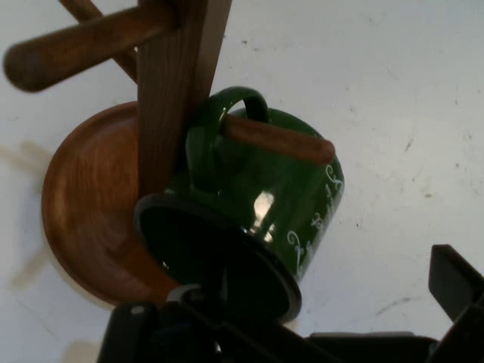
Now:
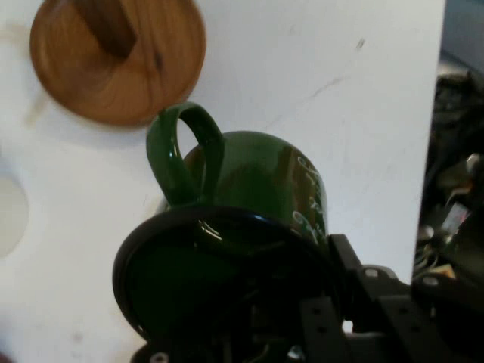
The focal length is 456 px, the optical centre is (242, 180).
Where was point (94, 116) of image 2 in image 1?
[100, 292]
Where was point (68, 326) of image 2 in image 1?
out of view
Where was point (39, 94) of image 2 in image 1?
[34, 244]
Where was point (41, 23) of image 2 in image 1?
[65, 157]
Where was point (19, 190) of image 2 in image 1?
out of view
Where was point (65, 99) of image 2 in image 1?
[69, 262]
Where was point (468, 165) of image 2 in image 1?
out of view
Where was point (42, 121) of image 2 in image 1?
[27, 281]
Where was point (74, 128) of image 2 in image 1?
[67, 300]
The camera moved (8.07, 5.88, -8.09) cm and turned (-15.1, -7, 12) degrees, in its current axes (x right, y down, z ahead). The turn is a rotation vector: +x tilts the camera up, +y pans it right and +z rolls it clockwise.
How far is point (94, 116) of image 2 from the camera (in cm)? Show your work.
Match in image 1: (100, 292)
Lens distortion: small
With the camera's turn undone = (100, 292) rotated by (15.1, 7, -12) degrees = (175, 189)
Disparity in x = 175 − 94 = 81 px
Pixels from centre = 175 − 242 = -67 px
Depth = (focal length × move right − pixels from centre × move ahead) / disparity = (456 × 8.07 − (-67) × (-8.09)) / 81 = (3679.92 − 542.03) / 81 = 3137.89 / 81 = 38.7 cm
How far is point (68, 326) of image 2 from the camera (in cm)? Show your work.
Match in image 1: out of view, so can't triangulate
Depth by eye ≈ 36.9 cm
